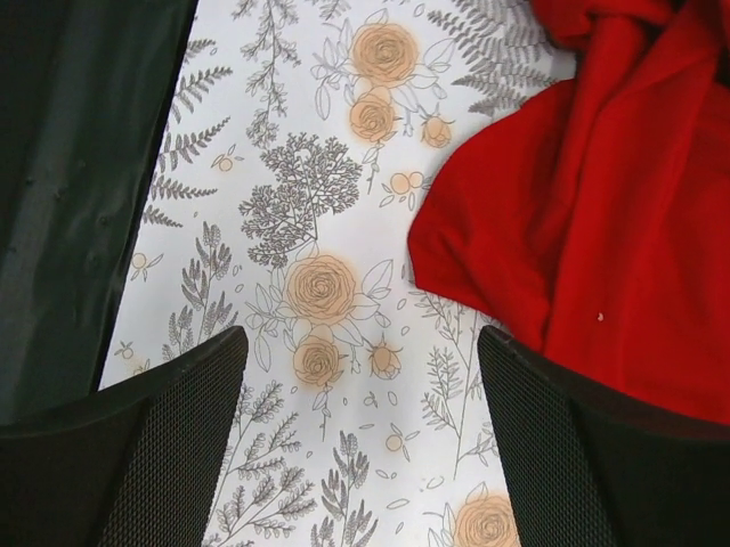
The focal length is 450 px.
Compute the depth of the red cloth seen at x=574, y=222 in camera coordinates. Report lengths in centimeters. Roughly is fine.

Approx. 24 cm.

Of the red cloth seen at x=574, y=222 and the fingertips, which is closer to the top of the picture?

The red cloth seen at x=574, y=222.

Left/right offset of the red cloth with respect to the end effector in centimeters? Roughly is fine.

Right 11 cm.

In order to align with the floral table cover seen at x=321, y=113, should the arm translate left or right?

Left.

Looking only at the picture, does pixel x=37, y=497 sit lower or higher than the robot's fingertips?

Lower.

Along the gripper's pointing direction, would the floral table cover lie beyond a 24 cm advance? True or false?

False.

